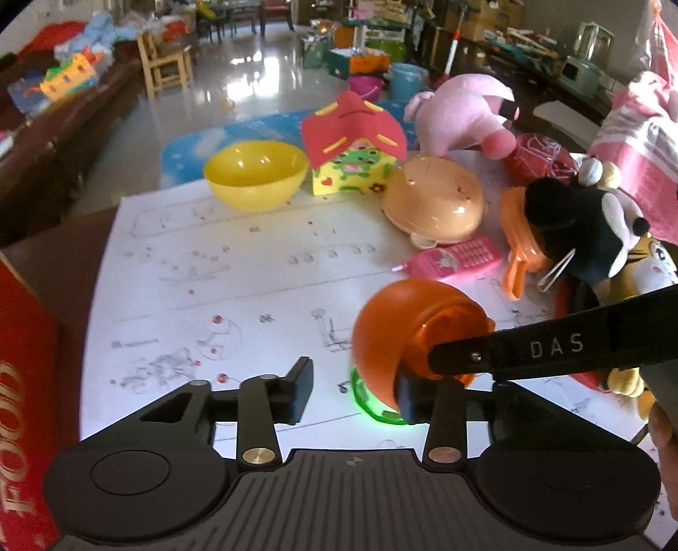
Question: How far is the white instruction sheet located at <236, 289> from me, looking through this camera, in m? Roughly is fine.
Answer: Around 0.25 m.

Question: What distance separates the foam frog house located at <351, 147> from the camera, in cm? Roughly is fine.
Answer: Around 26 cm.

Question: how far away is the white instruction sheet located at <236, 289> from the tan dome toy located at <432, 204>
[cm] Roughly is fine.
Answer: Around 18 cm.

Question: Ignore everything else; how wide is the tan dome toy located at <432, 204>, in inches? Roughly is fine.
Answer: Around 4 in.

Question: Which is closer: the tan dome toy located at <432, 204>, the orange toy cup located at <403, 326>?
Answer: The orange toy cup.

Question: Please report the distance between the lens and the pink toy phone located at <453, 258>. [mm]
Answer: Around 268 mm.

